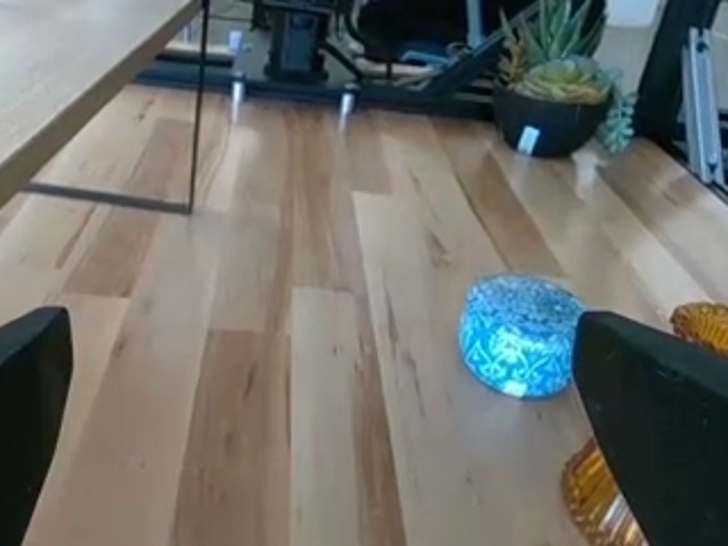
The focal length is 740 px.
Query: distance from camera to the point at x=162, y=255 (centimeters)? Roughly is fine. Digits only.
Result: 44
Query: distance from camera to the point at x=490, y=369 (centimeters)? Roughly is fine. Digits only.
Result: 38
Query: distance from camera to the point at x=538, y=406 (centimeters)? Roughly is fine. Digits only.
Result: 38
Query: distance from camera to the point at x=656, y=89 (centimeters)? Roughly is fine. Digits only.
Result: 75
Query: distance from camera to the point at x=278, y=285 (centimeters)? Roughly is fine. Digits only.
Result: 43
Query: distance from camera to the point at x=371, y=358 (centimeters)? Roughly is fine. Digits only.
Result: 39
